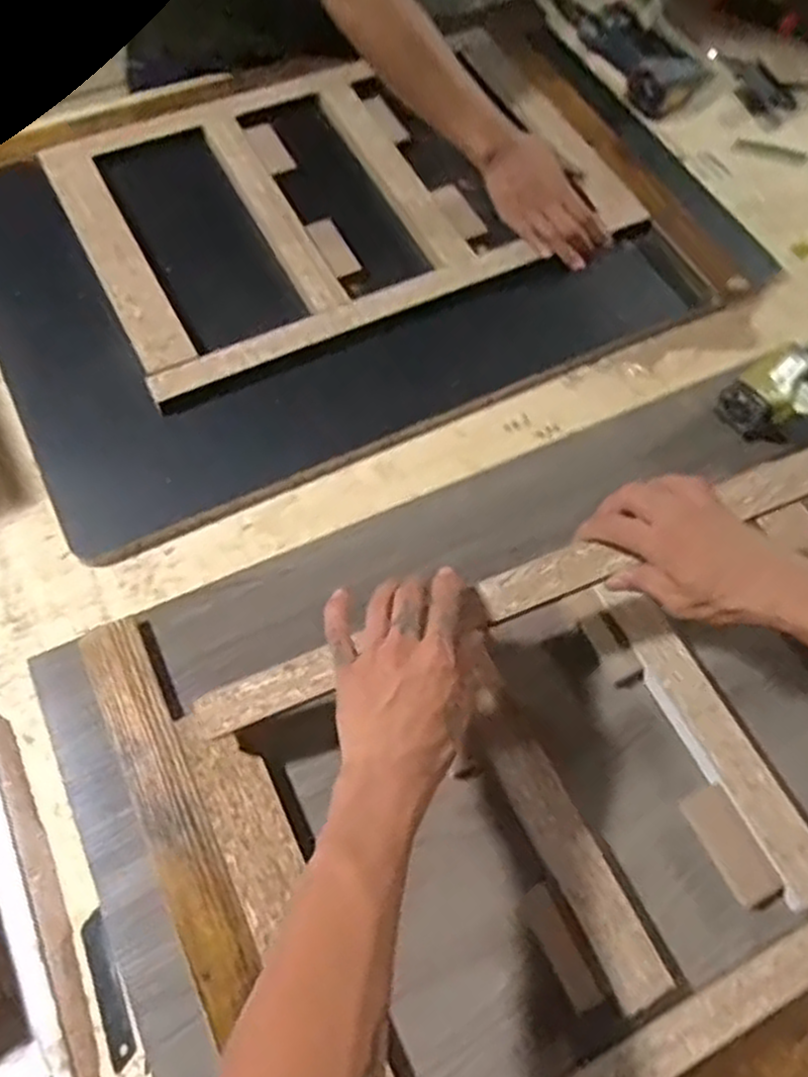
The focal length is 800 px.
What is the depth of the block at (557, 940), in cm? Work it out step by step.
Edges: (530, 889), (599, 1006)
Actual span: about 9.4 cm
Span in the image = sqrt((599 - 530)^2 + (1006 - 889)^2) = 136 px
Depth = focal length * actual span / span in the image = 800 * 9.4 / 136 = 55.3 cm
